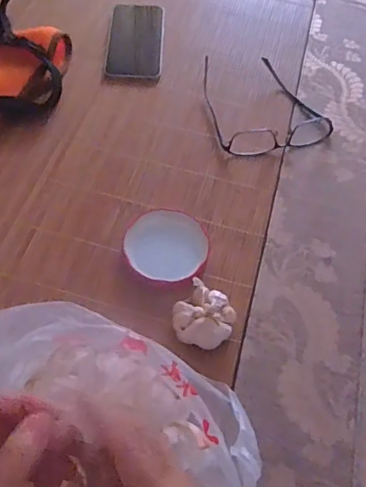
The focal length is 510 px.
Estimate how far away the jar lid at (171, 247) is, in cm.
49.0
